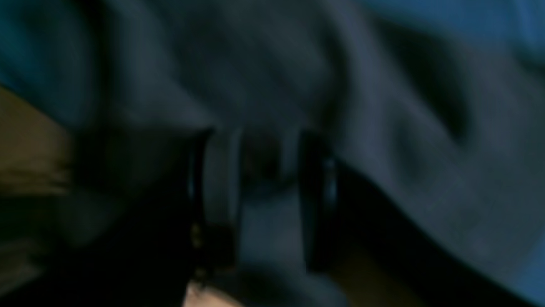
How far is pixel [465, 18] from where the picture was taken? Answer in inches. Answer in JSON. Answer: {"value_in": 6.8}
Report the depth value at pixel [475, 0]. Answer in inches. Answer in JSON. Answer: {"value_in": 6.9}
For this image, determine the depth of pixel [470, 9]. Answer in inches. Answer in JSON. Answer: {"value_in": 6.9}
